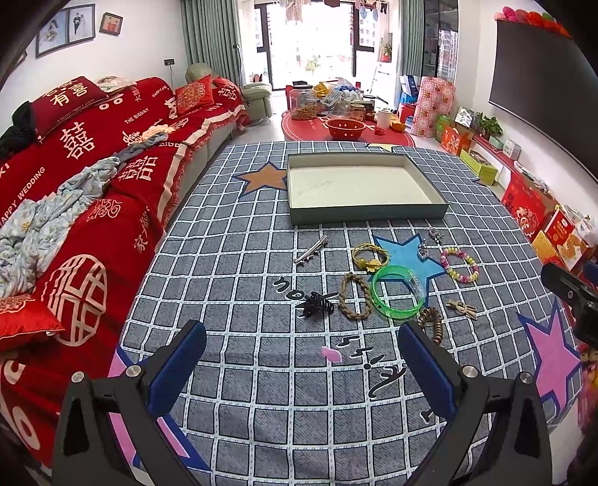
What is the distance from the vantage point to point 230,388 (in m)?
0.206

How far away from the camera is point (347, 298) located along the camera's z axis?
277 mm

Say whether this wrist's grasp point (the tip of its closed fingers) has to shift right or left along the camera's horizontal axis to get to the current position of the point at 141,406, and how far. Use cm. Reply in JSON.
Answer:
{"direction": "left", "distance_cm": 4.9}

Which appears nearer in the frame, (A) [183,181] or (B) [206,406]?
(B) [206,406]

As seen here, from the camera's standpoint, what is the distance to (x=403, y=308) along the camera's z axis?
262mm

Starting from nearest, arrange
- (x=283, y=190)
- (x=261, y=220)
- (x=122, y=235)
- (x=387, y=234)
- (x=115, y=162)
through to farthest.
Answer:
(x=387, y=234) → (x=261, y=220) → (x=283, y=190) → (x=122, y=235) → (x=115, y=162)

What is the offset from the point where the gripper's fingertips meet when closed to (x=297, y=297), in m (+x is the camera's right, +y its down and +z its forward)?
(-0.005, 0.016, 0.152)

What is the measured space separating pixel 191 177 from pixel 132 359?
1.257m

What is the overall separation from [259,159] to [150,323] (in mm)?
457

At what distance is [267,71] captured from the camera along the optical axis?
343.4 cm

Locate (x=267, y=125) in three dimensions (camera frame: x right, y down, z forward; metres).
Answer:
(-0.411, -1.543, 2.401)

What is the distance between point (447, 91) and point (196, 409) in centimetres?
302.9

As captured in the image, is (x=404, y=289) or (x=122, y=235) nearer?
(x=404, y=289)

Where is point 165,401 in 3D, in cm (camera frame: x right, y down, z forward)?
(-5.0, 5.4, 6.2)

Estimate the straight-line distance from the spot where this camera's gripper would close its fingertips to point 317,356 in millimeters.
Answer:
123

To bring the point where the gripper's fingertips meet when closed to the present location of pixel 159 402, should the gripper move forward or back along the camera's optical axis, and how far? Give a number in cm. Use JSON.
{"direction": "back", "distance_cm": 7.3}

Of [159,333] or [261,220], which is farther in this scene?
[261,220]

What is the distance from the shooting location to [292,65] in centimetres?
340.3

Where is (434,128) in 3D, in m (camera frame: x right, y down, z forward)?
(1.558, -1.500, 2.086)

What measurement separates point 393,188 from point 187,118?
5.642ft

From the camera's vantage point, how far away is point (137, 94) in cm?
118.6

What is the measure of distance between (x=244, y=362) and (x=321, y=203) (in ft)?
0.948

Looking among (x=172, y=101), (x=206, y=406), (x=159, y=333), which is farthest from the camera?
(x=172, y=101)

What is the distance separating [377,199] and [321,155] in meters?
0.173

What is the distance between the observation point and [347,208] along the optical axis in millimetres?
344

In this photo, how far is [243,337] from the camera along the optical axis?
0.247 metres

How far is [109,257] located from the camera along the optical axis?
591 millimetres
